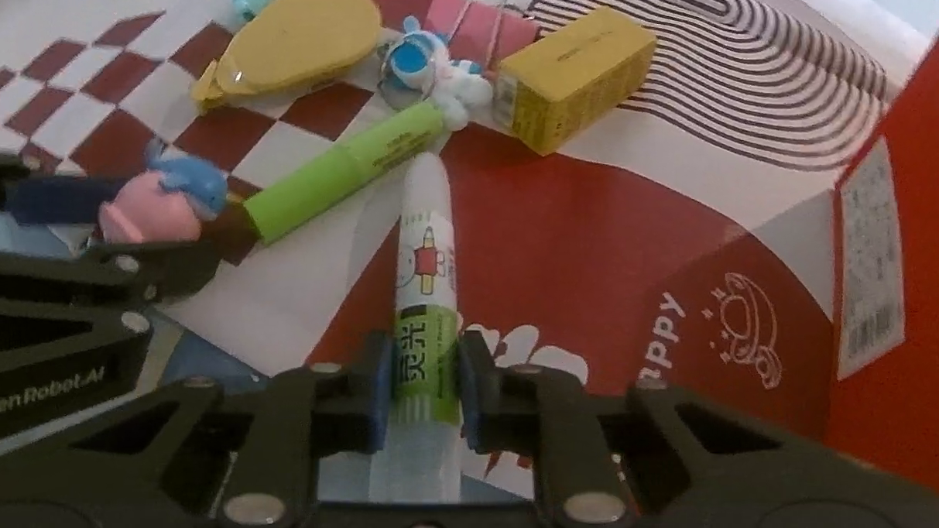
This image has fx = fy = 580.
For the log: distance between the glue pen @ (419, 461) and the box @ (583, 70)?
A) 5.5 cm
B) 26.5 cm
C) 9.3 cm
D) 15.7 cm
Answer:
D) 15.7 cm
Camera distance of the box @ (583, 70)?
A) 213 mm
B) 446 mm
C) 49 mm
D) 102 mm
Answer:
A) 213 mm
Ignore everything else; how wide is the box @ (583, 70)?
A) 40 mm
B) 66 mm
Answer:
A) 40 mm
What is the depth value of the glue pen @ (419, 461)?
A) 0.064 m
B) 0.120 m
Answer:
B) 0.120 m
